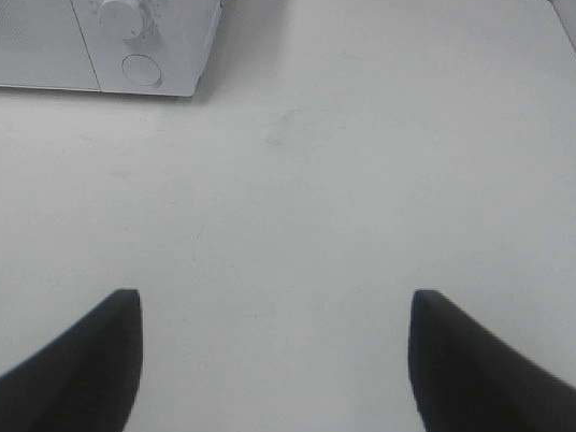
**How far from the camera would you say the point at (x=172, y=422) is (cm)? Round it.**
35 cm.

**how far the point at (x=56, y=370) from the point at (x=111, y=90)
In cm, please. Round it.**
48 cm.

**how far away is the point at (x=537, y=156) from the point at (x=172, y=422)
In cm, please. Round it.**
38 cm.

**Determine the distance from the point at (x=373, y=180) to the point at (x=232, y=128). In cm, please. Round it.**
14 cm.

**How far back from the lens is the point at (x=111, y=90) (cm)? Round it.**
52 cm.

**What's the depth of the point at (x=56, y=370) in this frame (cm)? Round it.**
8 cm.

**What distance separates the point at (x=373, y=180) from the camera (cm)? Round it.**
47 cm.

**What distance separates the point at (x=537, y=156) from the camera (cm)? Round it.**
50 cm.

